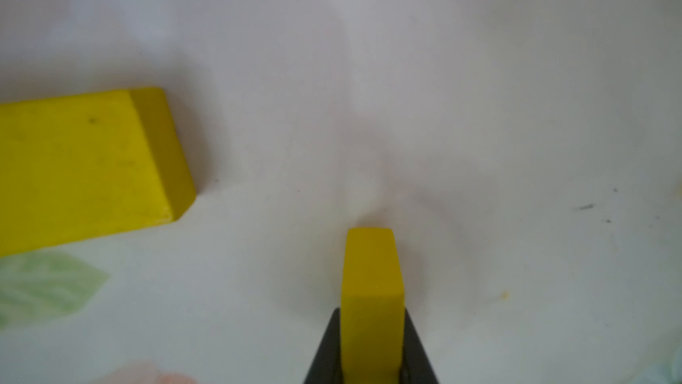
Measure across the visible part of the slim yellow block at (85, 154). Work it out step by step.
Actual size ≈ 3.0 cm
Opposite edges: (78, 95), (95, 236)
Size in the image = √((95 - 78)² + (236 - 95)²) = 142 px
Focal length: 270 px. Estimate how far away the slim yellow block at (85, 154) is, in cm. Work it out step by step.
Depth = focal length · actual size / size in the image = 270 · 3.0 / 142 = 5.7 cm
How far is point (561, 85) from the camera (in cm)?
9.6
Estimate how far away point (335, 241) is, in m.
0.094
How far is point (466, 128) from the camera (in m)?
0.093
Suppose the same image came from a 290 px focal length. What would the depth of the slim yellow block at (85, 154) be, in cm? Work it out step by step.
Depth = focal length · actual size / size in the image = 290 · 3.0 / 142 = 6.1 cm
